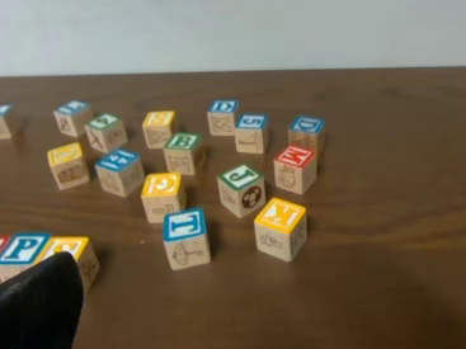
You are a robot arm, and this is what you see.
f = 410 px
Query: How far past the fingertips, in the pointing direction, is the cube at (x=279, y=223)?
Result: 17.5 cm more.
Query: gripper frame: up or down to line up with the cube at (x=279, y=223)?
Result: Go down.
